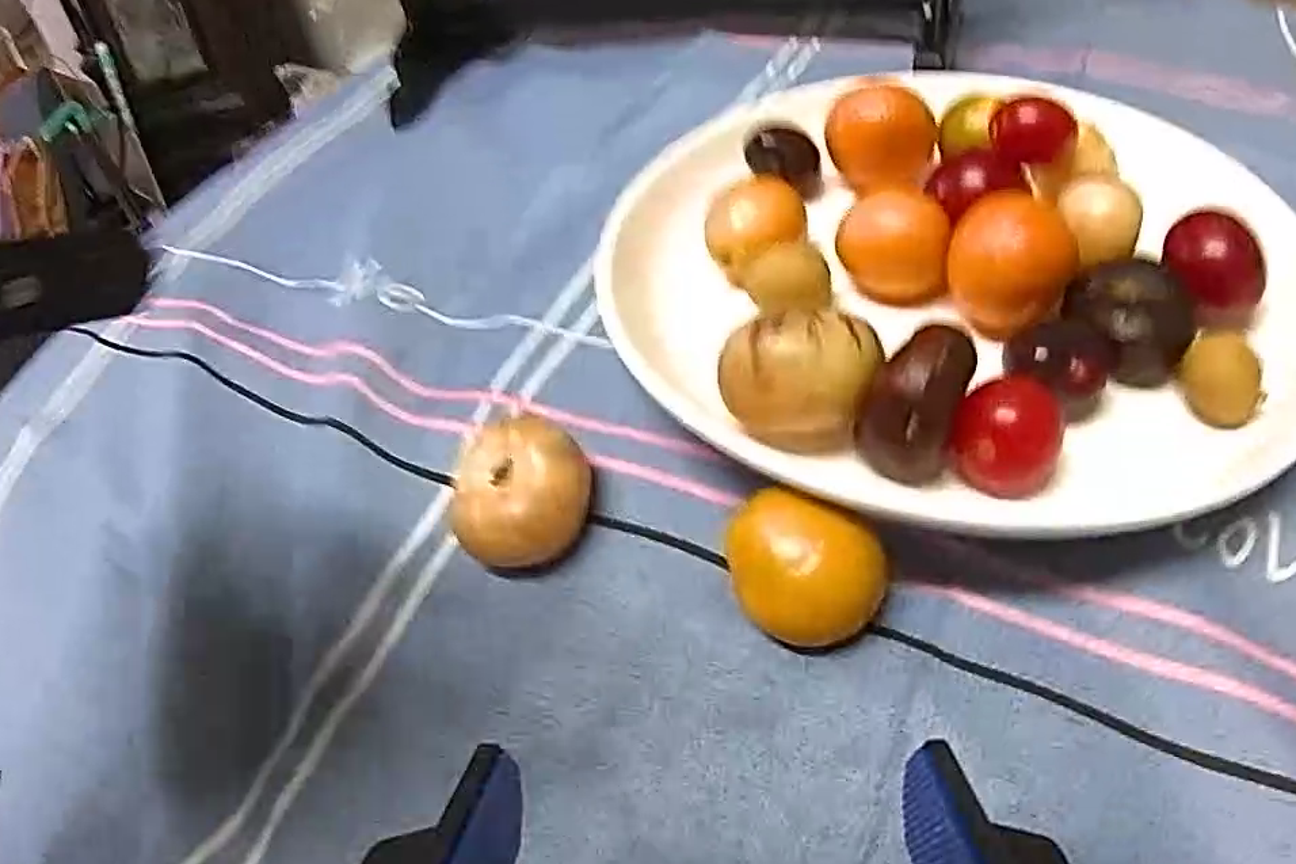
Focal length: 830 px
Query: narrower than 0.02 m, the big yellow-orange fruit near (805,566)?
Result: No.
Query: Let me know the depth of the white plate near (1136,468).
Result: 0.216 m.
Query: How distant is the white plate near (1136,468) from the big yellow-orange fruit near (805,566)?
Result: 0.104 m.
